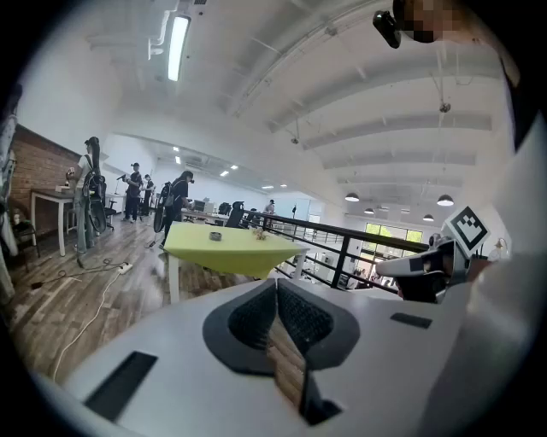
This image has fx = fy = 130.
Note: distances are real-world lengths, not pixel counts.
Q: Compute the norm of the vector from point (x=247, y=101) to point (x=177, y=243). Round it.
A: 3.22 m
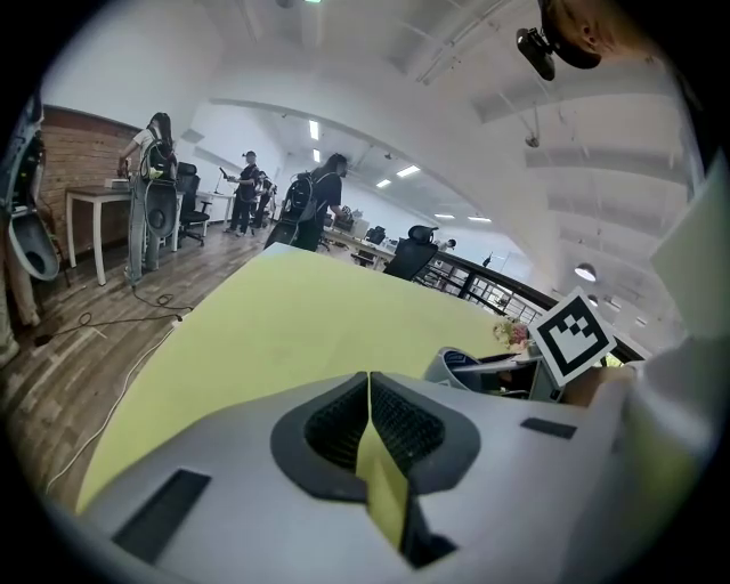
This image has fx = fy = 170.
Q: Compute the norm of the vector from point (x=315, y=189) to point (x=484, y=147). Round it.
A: 2.96 m
